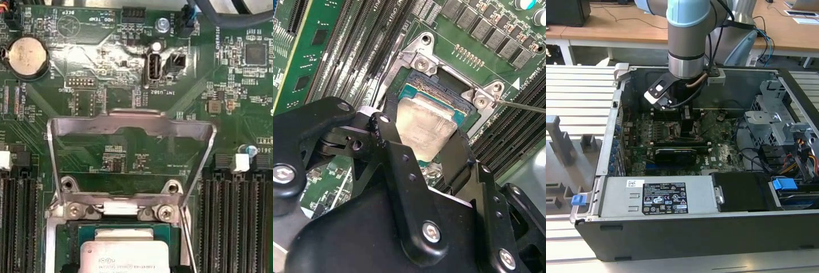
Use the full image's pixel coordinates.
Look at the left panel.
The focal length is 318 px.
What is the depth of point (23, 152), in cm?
15.0
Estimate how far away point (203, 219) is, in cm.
16.7
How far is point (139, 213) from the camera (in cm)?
16.5
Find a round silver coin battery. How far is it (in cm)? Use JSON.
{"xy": [28, 56], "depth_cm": 16.3}
